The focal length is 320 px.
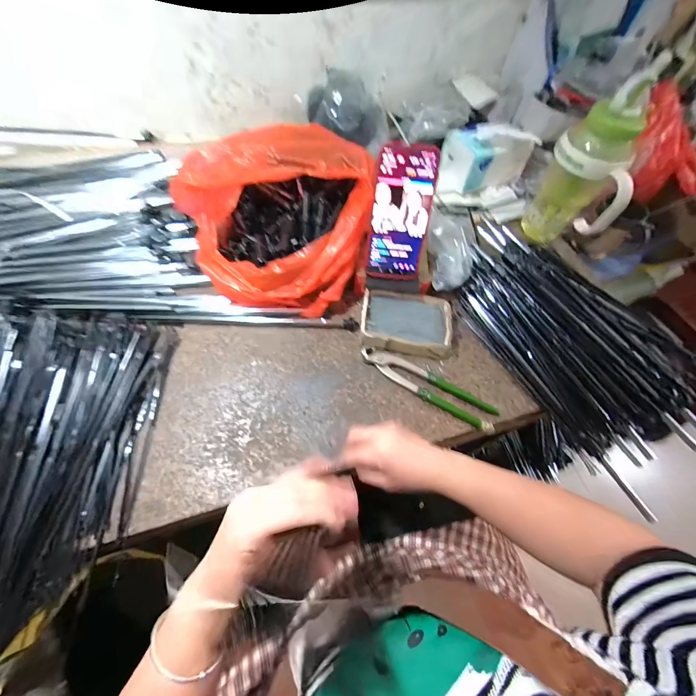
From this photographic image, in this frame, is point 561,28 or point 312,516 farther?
point 561,28

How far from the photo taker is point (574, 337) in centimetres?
45.7

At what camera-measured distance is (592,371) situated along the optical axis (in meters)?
0.43

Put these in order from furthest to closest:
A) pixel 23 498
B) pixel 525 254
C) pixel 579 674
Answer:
pixel 525 254 → pixel 23 498 → pixel 579 674

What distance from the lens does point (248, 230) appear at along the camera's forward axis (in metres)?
0.52

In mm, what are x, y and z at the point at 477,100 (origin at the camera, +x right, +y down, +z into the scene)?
(269, -517, 673)

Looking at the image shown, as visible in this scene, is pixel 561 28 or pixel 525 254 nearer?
pixel 525 254

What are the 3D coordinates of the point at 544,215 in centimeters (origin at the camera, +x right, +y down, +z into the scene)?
(37.7, -25.3, 61.8)

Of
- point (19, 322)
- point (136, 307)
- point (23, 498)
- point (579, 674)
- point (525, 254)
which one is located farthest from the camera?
point (525, 254)

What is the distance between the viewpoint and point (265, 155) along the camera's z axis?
0.46m

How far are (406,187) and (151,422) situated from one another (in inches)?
17.37

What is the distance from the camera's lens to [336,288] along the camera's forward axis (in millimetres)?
475

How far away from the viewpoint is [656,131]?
25.27 inches

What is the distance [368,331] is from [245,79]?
1.669 ft

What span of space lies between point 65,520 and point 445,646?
38.6cm

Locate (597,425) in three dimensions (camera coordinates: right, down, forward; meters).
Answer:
(0.328, 0.101, 0.424)

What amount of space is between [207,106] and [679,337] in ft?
5.08

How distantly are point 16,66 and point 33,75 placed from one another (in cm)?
2.0

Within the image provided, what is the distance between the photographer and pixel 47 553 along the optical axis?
32.8 centimetres

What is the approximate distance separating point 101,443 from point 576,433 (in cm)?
59.2

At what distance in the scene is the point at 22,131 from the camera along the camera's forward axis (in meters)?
0.56

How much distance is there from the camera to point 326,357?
46.9 centimetres

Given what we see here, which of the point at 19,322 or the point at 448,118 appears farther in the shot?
the point at 448,118
